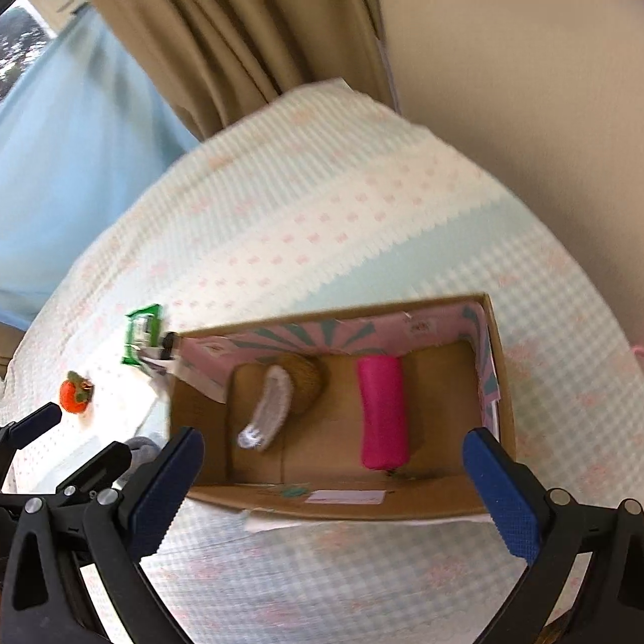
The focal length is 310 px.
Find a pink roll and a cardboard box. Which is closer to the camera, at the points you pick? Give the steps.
Pink roll: pixel (383, 417), depth ≈ 25.2 cm
Cardboard box: pixel (501, 351), depth ≈ 20.6 cm
Depths: 20.6 < 25.2
Closer: cardboard box
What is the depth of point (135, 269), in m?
0.533
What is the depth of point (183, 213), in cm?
53.0
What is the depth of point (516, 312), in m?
0.305
